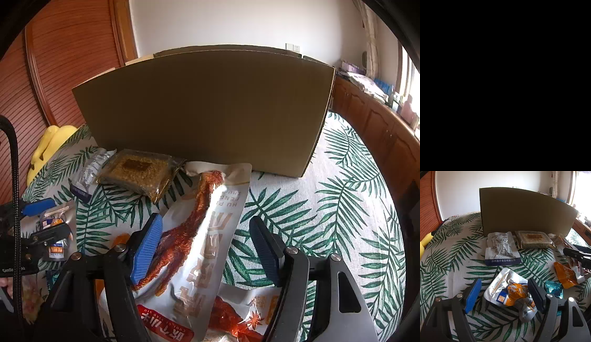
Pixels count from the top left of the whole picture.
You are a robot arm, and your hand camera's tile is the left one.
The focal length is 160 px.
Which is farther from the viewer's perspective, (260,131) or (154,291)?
(260,131)

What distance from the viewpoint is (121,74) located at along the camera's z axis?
119 millimetres

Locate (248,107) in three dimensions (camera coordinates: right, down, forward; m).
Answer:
(0.034, -0.053, 0.119)

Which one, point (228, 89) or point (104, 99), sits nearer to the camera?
point (228, 89)

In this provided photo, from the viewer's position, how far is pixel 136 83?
12.4cm

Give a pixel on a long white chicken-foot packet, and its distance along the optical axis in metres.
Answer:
(210, 224), 0.104 metres

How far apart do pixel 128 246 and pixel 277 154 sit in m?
0.144

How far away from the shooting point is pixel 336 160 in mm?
172

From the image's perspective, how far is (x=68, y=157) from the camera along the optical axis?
0.796 feet

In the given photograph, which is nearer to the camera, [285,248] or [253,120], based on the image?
[285,248]

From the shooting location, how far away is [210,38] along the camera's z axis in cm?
134.8

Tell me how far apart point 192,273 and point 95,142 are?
298 millimetres

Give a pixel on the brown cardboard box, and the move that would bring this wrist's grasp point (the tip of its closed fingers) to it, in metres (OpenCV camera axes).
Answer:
(210, 110), offset (0.003, -0.091, 0.002)

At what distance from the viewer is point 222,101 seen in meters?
0.121

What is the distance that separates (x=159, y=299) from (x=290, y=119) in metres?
0.156

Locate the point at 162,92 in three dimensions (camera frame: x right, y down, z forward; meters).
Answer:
(-0.039, -0.073, 0.127)

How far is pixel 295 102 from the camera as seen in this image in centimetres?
10.2

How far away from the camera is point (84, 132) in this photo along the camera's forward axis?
1.018ft

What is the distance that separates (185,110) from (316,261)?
0.149 metres
